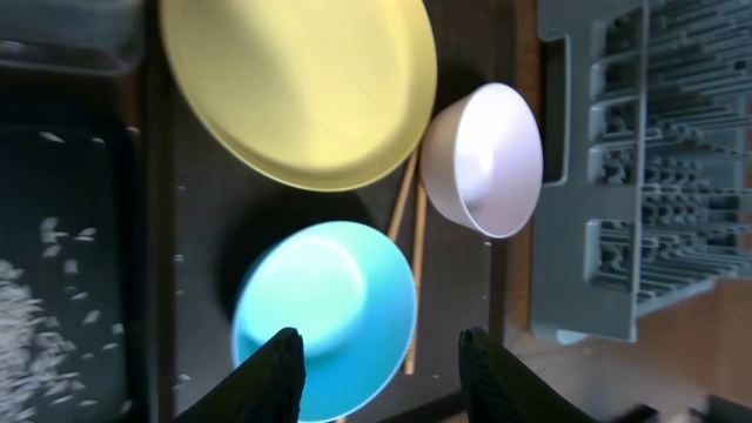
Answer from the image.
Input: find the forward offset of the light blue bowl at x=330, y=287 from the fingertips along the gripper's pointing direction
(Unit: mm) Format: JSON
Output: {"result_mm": 145}
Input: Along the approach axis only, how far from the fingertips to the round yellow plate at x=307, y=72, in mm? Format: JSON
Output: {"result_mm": 199}
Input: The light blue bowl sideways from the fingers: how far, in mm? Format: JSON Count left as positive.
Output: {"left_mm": 33}
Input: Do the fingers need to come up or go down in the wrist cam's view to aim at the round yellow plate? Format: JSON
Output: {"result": "up"}
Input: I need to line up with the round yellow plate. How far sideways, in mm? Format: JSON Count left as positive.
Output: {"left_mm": 48}
